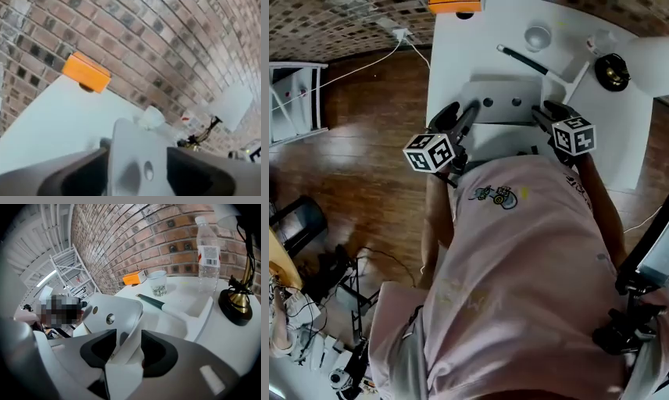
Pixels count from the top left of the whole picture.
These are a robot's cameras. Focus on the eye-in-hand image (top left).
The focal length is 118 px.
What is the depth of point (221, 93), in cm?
59.7
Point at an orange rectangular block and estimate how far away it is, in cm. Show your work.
Pixel: (86, 72)
Endpoints: (66, 60), (107, 85)
Size in the image = sqrt((107 - 66)**2 + (85 - 60)**2) = 48 px
Actual size ~ 14.8 cm
Depth = focal length * actual size / size in the image = 118 * 14.8 / 48 = 36.4 cm
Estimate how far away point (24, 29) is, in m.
0.317
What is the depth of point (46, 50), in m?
0.368
